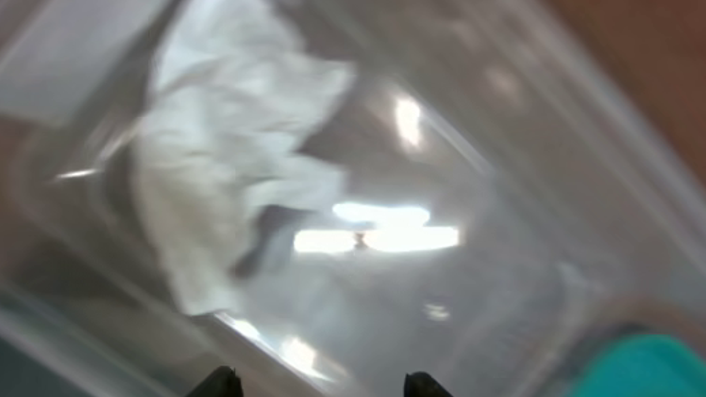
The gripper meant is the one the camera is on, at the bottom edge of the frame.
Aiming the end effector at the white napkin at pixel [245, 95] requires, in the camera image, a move up.
